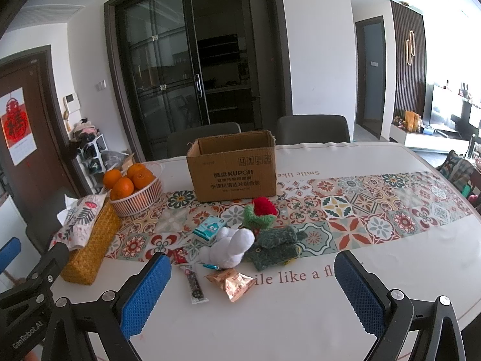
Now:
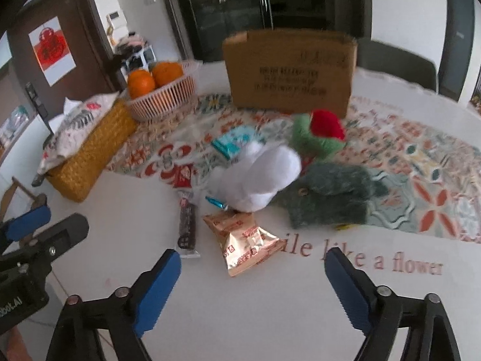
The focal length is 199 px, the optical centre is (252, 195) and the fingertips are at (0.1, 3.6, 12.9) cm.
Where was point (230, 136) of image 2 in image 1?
[204, 225]
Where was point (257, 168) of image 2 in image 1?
[233, 242]
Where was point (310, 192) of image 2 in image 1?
[262, 249]
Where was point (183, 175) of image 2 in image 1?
[180, 255]
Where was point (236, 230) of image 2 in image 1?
[228, 277]
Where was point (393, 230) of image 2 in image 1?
[320, 255]
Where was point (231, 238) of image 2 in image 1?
[226, 282]
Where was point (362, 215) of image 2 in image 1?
[294, 253]
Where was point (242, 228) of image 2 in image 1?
[231, 276]
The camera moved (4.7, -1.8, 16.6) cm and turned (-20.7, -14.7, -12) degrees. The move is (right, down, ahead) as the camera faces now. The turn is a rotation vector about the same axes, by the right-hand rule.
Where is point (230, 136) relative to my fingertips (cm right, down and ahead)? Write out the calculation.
Same point in image 1: (204, 225)
Lens distortion: small
Corrected for the turn = (204, 225) rotated by (20.7, 14.7, 12) degrees = (258, 147)
Disparity in x = 258 - 230 = 28 px
Pixels from centre = 258 - 252 = 6 px
Depth = (focal length * move right - pixels from centre * move ahead) / disparity = (199 * 4.7 - 6 * 16.6) / 28 = (935.3 - 99.6) / 28 = 835.7 / 28 = 29.8 cm
Right of the camera ~ -3.4 cm
Down from the camera ~ -9.2 cm
Offset = (right, down, depth) - fingertips = (-3.4, -9.2, 29.8) - (0.1, 3.6, 12.9) = (-3.5, -12.8, 16.9) cm
Between the fingers? no
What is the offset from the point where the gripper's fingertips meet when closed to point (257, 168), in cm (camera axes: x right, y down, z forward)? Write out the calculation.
Same point in image 1: (233, 242)
Lens distortion: small
Corrected for the turn = (233, 242) rotated by (20.7, 14.7, 12) degrees = (283, 170)
Disparity in x = 283 - 257 = 26 px
Pixels from centre = 283 - 252 = 31 px
Depth = (focal length * move right - pixels from centre * move ahead) / disparity = (199 * 4.7 - 31 * 16.6) / 26 = (935.3 - 514.6) / 26 = 420.7 / 26 = 16.2 cm
Right of the camera = (x - centre x) * depth / focal length = (257 - 252) * 16.2 / 199 = 0.4 cm
Down from the camera = (y - centre y) * depth / focal length = (168 - 195) * 16.2 / 199 = -2.2 cm
Offset = (right, down, depth) - fingertips = (0.4, -2.2, 16.2) - (0.1, 3.6, 12.9) = (0.3, -5.8, 3.3) cm
Between the fingers? no
